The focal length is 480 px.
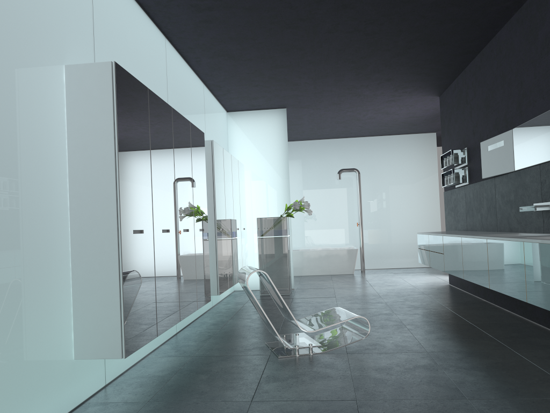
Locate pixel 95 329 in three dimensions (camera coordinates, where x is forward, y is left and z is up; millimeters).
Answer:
(3537, 1334, -834)

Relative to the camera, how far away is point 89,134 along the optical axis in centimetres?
357

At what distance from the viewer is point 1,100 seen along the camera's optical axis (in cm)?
287

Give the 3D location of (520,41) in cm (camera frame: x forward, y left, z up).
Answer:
(576, -297, 212)

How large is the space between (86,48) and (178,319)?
2643 millimetres

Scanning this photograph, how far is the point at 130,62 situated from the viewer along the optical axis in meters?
4.92

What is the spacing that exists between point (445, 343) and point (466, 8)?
3901 mm

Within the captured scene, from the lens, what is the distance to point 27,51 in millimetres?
3150

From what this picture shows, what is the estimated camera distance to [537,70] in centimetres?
537

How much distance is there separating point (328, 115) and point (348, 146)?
295 cm

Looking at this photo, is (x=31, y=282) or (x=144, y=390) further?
(x=144, y=390)

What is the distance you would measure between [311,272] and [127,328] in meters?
9.18

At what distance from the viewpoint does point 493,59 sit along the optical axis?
21.9 feet

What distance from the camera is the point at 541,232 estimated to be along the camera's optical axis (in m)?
5.42

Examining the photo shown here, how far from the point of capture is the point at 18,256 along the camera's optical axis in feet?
9.71

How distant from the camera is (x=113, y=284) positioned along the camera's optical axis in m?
3.53

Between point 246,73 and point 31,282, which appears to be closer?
point 31,282

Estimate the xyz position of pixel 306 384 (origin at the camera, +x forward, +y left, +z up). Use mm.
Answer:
(3852, -254, -1352)

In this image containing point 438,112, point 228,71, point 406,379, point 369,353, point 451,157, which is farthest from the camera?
point 438,112

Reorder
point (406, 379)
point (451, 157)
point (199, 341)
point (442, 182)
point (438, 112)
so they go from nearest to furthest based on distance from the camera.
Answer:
point (406, 379)
point (199, 341)
point (451, 157)
point (442, 182)
point (438, 112)

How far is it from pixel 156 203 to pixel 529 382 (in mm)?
3402

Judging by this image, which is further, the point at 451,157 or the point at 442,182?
the point at 442,182

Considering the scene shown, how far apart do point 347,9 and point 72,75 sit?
3379 millimetres
